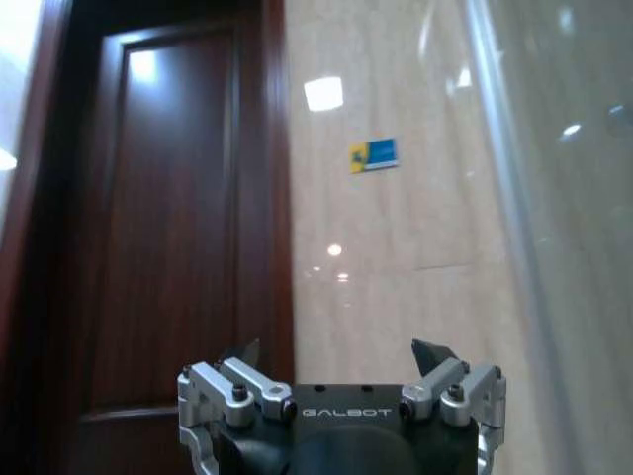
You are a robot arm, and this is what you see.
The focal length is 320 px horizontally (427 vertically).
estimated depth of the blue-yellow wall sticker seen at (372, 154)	32.1 inches
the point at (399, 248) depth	29.4 inches
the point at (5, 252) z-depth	32.2 inches
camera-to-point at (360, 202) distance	31.0 inches
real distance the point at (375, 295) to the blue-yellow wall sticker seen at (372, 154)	10.7 inches
